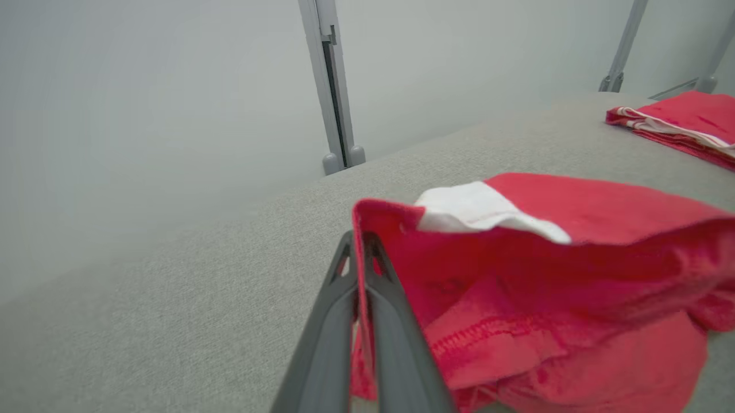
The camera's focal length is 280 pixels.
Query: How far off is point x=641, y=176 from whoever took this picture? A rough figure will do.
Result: 30 cm
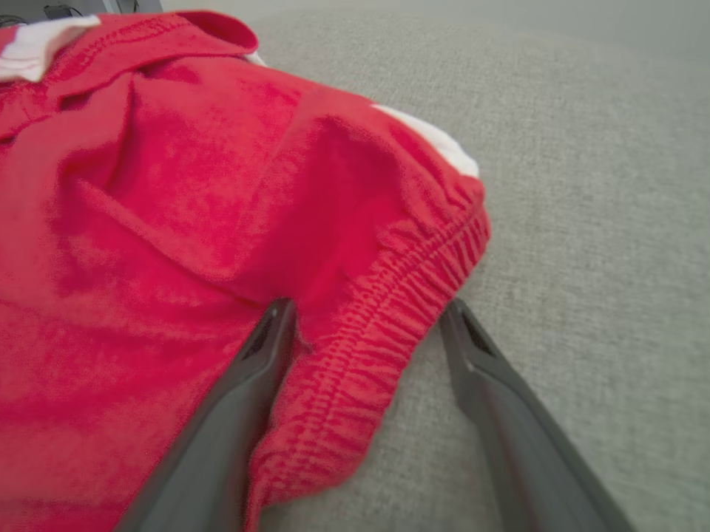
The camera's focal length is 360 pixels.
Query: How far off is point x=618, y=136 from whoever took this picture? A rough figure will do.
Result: 15 cm
